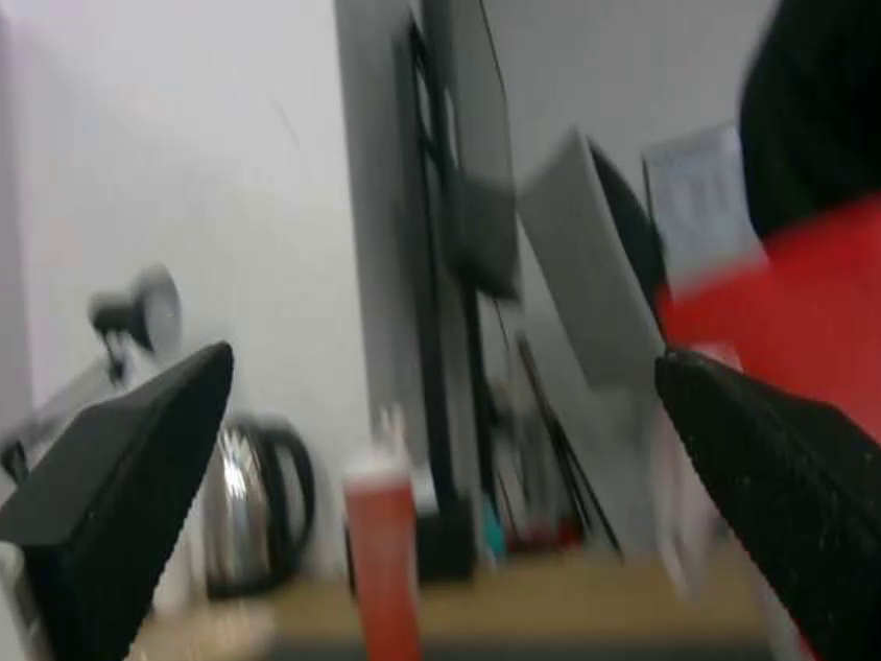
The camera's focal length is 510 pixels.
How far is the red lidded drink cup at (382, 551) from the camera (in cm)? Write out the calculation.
Physical size ≈ 6.9 cm
Opposite edges: (351, 554), (415, 549)
Size in pixels = √((415 - 351)² + (554 - 549)²) = 64 px
Distance from the camera = focal length · physical size / size in pixels = 510 · 6.9 / 64 = 55.0 cm
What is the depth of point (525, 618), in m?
0.661
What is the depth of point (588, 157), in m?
1.574
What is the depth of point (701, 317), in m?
0.320
